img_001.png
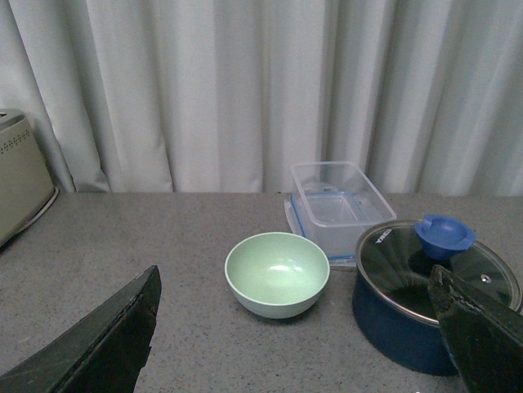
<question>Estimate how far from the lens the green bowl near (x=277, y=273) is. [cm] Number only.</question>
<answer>47.2</answer>
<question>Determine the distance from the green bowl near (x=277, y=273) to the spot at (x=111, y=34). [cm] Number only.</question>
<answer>46.3</answer>
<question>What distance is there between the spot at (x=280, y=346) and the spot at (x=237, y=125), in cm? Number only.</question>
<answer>40.0</answer>
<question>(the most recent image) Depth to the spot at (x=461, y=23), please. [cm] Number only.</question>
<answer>56.0</answer>
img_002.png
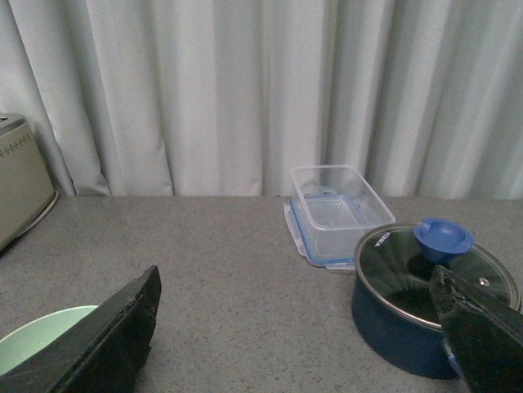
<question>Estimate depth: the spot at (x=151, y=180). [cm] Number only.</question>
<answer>67.4</answer>
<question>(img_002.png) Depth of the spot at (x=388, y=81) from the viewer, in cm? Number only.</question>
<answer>62.4</answer>
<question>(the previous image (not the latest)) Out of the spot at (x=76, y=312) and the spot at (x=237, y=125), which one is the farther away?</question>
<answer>spot at (x=237, y=125)</answer>
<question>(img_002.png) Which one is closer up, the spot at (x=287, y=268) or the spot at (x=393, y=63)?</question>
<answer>spot at (x=287, y=268)</answer>
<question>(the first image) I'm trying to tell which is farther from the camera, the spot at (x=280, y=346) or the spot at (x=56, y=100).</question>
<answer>spot at (x=56, y=100)</answer>
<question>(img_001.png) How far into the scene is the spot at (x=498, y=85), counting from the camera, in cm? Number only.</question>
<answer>57.5</answer>
